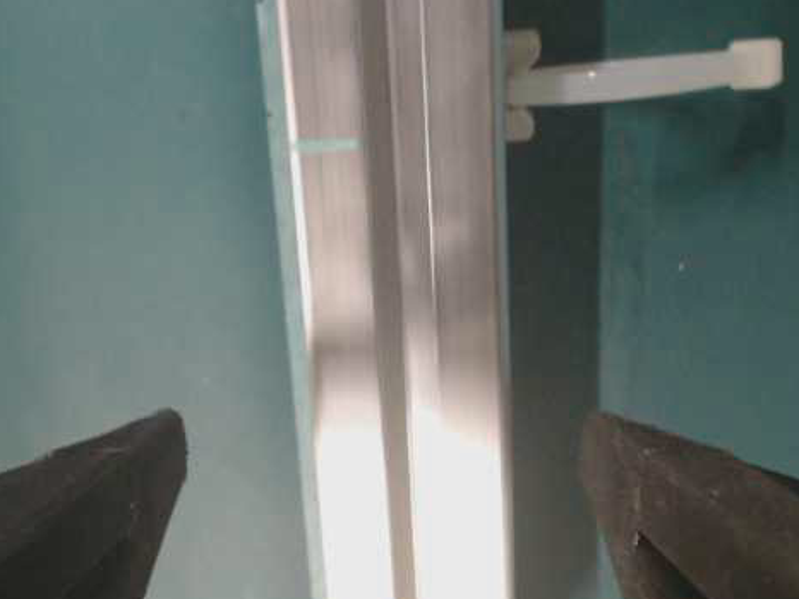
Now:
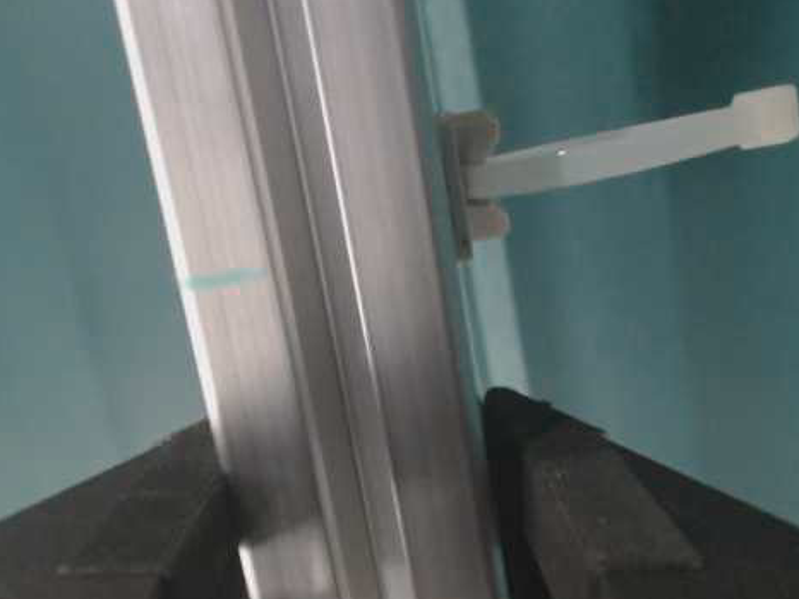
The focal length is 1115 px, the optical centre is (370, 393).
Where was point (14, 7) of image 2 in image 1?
out of view
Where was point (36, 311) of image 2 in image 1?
out of view
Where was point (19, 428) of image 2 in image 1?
out of view
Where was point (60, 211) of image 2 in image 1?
out of view
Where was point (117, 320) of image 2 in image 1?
out of view
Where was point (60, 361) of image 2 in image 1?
out of view
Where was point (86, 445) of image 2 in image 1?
out of view
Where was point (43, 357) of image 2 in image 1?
out of view
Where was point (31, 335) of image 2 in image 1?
out of view
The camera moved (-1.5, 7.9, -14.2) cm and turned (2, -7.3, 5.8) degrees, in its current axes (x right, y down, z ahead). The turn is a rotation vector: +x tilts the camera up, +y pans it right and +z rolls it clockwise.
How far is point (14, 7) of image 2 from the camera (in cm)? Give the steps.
In image 1: out of view, so can't triangulate
Depth by eye ≈ 36.3 cm
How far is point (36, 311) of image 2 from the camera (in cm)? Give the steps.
In image 1: out of view, so can't triangulate
Depth by eye ≈ 40.0 cm
